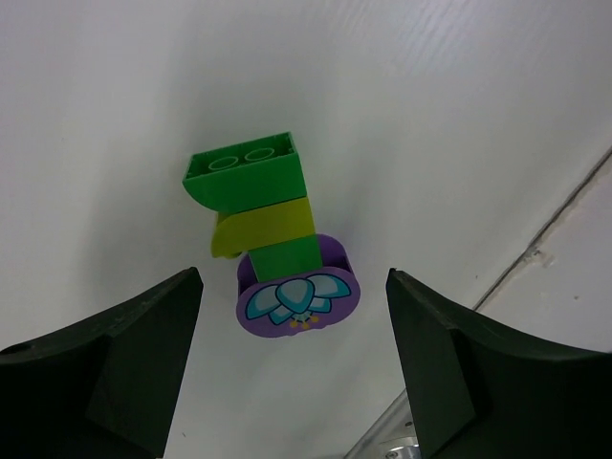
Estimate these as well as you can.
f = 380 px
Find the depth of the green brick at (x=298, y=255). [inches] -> 6.8in.
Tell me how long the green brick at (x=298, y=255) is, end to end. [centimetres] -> 3.1cm.
